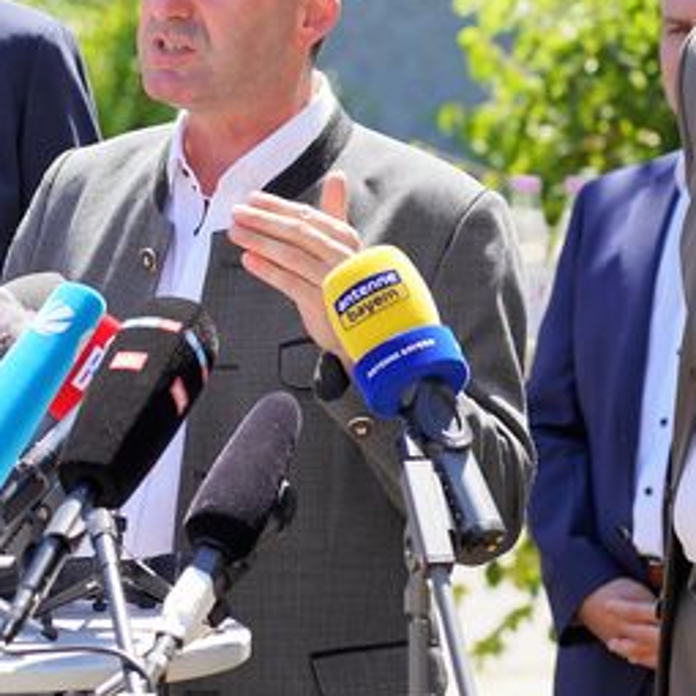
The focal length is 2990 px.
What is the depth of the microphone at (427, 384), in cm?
352.1
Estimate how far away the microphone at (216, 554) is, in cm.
341.6
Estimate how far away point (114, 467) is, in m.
3.434
